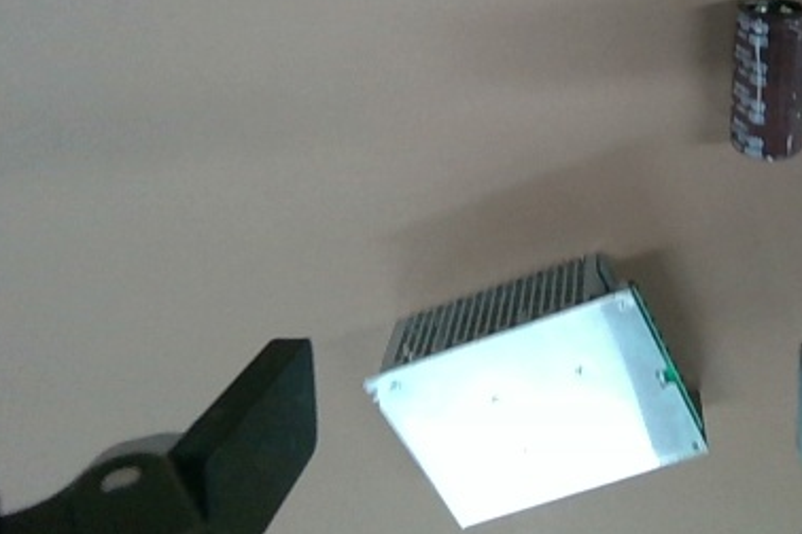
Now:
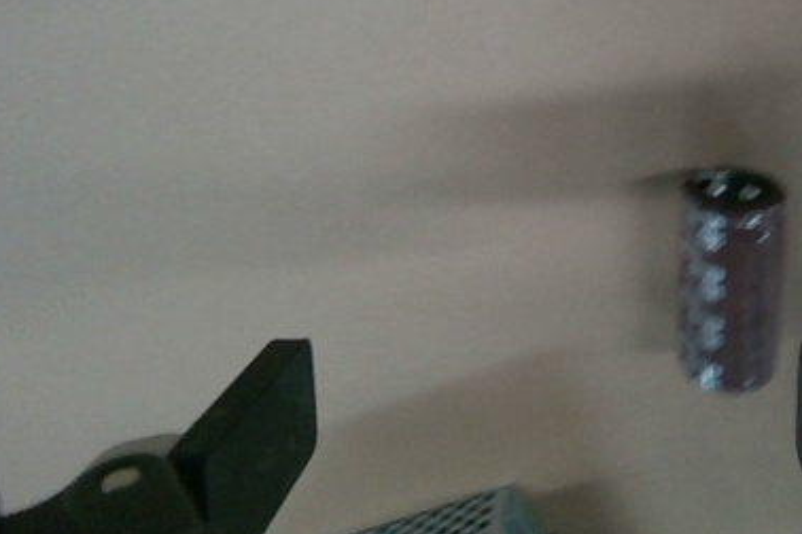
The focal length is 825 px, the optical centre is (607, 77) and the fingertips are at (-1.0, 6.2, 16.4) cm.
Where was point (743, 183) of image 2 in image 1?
[780, 4]
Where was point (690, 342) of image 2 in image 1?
[740, 122]
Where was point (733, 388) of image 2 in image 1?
[771, 158]
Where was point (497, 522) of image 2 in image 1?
[590, 272]
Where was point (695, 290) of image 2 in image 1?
[745, 81]
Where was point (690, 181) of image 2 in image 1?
[739, 3]
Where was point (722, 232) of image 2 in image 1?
[765, 36]
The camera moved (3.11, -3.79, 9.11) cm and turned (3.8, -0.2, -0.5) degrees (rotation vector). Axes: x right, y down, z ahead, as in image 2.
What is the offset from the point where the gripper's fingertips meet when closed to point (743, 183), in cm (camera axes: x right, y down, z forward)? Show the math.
Same point in image 1: (780, 4)
Lens distortion: small
Without the rotation = (780, 4) rotated by (-3.8, 0.2, 0.5) degrees = (783, 60)
Disparity in y = 60 − 183 = -123 px
Pixels from centre = 60 − 77 = -17 px
Depth = (focal length × move down − pixels from centre × move ahead) / disparity = (825 × (-3.79) − (-17) × 9.11) / (-123) = (-3126.75 − (-154.87)) / (-123) = -2971.88 / (-123) = 24.2 cm
Right of the camera = (x − centre x) × depth / focal length = (743 − 607) × 24.2 / 825 = 4.0 cm
Down from the camera = (y − centre y) × depth / focal length = (183 − 77) × 24.2 / 825 = 3.1 cm
Offset = (right, down, depth) − fingertips = (4.0, 3.1, 24.2) − (-1.0, 6.2, 16.4) = (5.0, -3.1, 7.8) cm
Between the fingers? no
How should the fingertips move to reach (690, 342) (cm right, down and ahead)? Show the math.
Same point in image 1: (740, 122)
Lens distortion: small
Without the rotation = (740, 122) rotated by (-3.8, 0.2, 0.5) degrees = (743, 178)
Disparity in y = 178 − 342 = -164 px
Pixels from centre = 178 − 77 = 101 px
Depth = (focal length × move down − pixels from centre × move ahead) / disparity = (825 × (-3.79) − 101 × 9.11) / (-164) = (-3126.75 − 920.11) / (-164) = -4046.86 / (-164) = 24.7 cm
Right of the camera = (x − centre x) × depth / focal length = (690 − 607) × 24.7 / 825 = 2.5 cm
Down from the camera = (y − centre y) × depth / focal length = (342 − 77) × 24.7 / 825 = 7.9 cm
Offset = (right, down, depth) − fingertips = (2.5, 7.9, 24.7) − (-1.0, 6.2, 16.4) = (3.5, 1.7, 8.3) cm
Between the fingers? no
